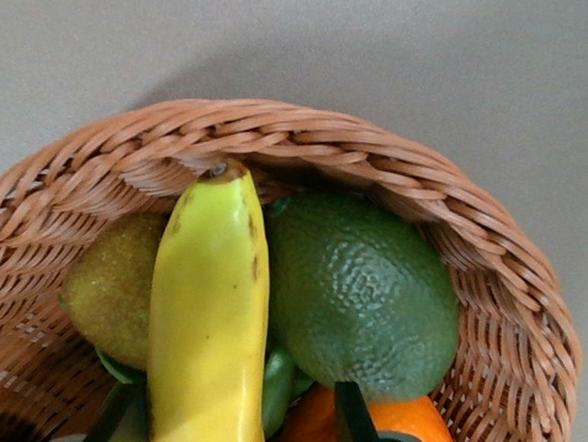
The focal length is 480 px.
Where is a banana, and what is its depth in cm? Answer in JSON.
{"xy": [207, 337], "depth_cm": 13.5}
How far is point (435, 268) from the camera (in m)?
0.155
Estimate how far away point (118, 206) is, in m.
0.176
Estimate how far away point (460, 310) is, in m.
0.191
